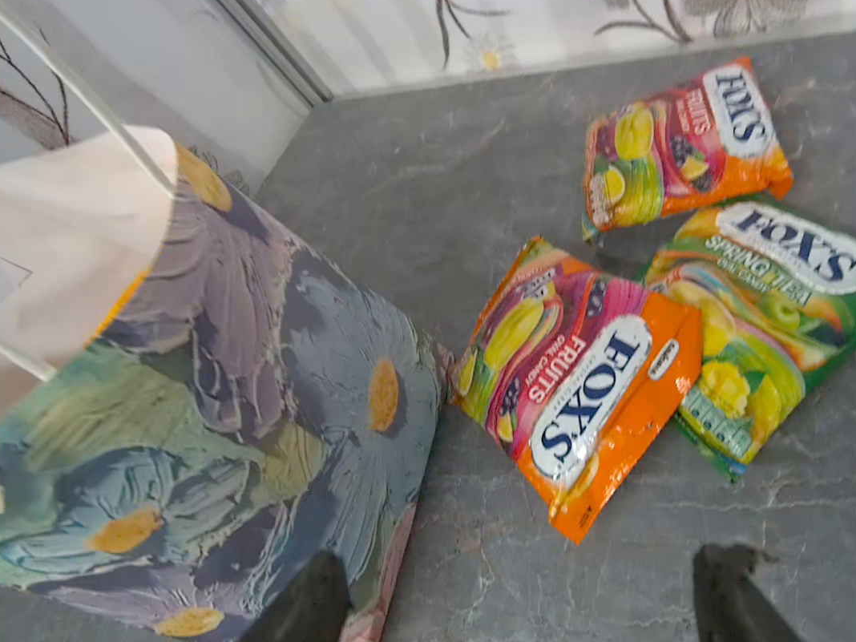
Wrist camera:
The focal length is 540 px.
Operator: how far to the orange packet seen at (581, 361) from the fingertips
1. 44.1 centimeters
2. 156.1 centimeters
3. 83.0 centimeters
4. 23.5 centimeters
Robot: 4. 23.5 centimeters
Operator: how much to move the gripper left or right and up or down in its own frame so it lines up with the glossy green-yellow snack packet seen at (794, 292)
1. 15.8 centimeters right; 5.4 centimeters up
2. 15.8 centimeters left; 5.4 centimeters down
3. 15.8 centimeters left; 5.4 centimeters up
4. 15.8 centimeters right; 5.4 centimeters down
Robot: 4. 15.8 centimeters right; 5.4 centimeters down
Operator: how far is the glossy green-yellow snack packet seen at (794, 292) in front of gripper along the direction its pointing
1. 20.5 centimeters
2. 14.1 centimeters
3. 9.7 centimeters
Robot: 1. 20.5 centimeters
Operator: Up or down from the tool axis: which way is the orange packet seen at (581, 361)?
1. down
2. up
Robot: 1. down
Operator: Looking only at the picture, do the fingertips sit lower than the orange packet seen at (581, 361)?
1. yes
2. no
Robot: 1. yes
